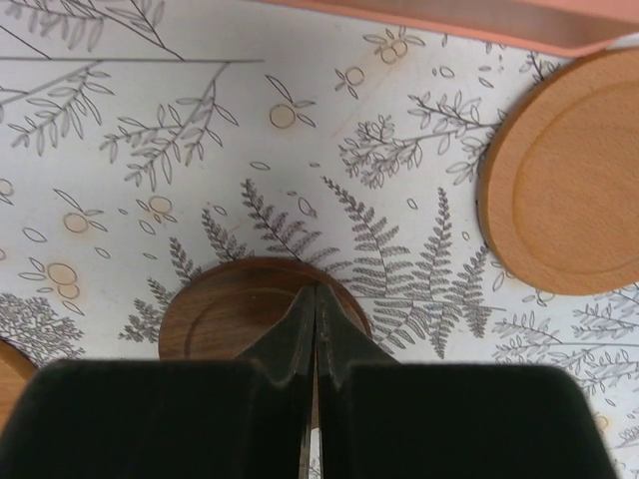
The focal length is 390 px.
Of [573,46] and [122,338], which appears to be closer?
[573,46]

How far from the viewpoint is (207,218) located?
148 millimetres

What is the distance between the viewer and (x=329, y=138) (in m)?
0.137

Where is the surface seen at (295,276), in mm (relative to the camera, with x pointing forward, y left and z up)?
(152, 10, -13)

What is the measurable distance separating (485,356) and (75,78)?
194 mm

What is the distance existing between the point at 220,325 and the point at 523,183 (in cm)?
12.7

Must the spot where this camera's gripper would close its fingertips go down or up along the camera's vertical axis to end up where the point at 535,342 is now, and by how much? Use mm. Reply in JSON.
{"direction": "down", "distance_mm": 25}

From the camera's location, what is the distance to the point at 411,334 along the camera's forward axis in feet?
0.558

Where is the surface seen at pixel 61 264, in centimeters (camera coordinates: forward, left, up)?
(15.4, 10.2, -0.8)

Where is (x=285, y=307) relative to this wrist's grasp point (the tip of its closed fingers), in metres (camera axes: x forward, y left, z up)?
(0.006, 0.012, -0.006)

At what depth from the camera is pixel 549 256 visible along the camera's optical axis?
0.150 m

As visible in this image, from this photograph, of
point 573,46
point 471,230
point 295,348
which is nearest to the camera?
point 295,348

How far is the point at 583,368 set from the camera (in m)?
0.180

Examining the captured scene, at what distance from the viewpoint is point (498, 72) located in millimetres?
130

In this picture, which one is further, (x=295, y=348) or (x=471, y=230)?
(x=471, y=230)

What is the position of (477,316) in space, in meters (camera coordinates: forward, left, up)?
(0.167, -0.068, -0.031)

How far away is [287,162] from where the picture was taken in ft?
0.460

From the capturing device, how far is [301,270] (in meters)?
0.153

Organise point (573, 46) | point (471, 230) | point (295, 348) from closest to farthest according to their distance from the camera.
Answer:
point (295, 348), point (573, 46), point (471, 230)

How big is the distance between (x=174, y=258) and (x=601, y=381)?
0.660ft

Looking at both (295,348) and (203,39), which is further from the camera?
(203,39)

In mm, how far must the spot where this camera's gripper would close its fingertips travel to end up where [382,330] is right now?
39

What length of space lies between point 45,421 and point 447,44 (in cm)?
14.0

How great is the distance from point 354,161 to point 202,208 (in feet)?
0.193

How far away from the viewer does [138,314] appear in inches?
6.42

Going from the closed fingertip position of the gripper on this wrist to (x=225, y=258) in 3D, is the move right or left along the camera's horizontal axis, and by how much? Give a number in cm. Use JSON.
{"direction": "left", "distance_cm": 3.6}

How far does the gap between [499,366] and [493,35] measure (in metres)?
0.125
